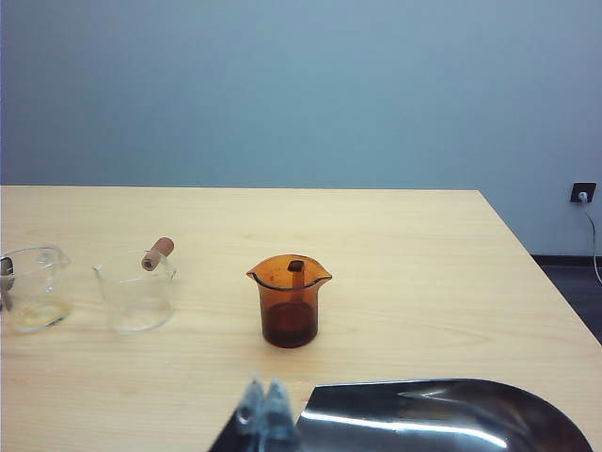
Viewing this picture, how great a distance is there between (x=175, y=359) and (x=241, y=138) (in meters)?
1.472

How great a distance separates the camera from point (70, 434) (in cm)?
28.9

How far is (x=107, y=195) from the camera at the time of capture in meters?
0.720

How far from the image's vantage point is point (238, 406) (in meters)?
0.306

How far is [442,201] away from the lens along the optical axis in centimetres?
67.1

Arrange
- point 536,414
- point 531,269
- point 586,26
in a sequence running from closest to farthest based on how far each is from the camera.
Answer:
point 536,414, point 531,269, point 586,26

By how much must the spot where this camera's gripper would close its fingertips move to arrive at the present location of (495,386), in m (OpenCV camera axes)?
(0.125, 0.062, 0.169)

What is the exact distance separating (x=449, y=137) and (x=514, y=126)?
0.262m

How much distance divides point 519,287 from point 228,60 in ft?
4.767

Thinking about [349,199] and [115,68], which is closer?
[349,199]

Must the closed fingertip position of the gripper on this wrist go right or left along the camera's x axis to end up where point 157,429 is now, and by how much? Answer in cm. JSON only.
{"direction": "left", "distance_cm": 9.2}

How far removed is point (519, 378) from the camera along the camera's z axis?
0.330 meters

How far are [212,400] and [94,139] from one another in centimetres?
168.3

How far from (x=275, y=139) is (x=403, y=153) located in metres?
0.541

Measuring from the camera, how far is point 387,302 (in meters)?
0.424

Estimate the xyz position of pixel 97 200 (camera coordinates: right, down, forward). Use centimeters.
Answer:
(-34.1, -4.0, 70.2)

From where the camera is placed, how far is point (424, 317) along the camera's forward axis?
400 millimetres

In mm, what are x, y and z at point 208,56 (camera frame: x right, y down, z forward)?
(-367, -628, 1610)

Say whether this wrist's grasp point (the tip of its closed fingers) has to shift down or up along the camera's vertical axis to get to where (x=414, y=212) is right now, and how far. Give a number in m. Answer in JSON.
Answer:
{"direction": "up", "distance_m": 0.055}

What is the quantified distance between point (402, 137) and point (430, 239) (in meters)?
1.302

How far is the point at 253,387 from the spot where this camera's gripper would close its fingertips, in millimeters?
246

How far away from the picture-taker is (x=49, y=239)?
56.9 cm

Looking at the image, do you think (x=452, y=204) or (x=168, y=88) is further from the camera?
(x=168, y=88)

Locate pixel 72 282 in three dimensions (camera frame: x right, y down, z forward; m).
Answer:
(-0.254, 0.063, 0.468)

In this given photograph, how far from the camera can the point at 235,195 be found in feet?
2.331

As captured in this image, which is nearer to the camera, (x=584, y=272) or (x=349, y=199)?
(x=349, y=199)

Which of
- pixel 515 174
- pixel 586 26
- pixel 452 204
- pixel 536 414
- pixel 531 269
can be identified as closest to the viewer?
pixel 536 414
